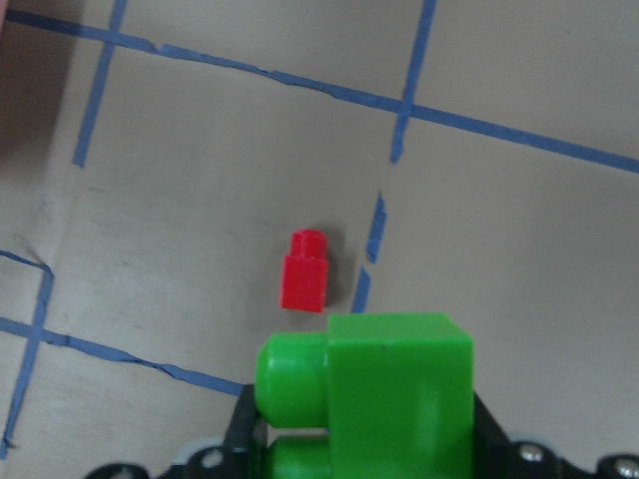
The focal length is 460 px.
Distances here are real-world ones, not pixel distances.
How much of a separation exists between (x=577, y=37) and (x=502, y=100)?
2.94 inches

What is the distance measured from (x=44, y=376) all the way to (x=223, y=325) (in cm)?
14.7

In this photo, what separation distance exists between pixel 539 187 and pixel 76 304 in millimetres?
367

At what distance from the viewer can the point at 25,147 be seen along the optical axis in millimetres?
366

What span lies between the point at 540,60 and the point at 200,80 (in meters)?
0.26

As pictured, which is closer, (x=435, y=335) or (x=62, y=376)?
(x=435, y=335)

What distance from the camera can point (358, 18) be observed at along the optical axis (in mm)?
358

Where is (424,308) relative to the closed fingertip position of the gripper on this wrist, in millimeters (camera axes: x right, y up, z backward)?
(66, 5, -190)

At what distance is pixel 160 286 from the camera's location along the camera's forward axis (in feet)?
1.18

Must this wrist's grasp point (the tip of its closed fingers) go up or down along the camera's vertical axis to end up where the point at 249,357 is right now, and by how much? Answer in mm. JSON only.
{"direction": "down", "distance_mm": 33}

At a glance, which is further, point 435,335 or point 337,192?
point 337,192

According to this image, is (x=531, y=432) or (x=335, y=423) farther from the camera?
(x=531, y=432)

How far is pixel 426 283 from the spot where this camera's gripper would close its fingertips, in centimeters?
20.4

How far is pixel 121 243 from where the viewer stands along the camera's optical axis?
0.36m

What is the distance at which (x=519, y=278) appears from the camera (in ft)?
1.14

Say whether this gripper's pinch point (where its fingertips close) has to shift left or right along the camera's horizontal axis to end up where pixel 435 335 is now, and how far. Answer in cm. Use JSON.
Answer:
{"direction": "right", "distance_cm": 1.9}

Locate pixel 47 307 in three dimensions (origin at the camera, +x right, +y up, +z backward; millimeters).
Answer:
(-215, -54, -363)

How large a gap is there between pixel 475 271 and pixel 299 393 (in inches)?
10.01

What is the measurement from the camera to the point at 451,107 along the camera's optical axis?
355 millimetres

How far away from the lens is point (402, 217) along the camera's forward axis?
35.3 cm

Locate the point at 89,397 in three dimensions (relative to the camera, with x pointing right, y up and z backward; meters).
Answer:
(-0.180, -0.123, -0.360)

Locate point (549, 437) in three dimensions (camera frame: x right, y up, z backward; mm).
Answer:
(170, -148, -345)

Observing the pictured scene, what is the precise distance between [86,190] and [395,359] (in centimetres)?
32.5

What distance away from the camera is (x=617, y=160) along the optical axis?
1.143ft

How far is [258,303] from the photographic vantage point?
35.6cm
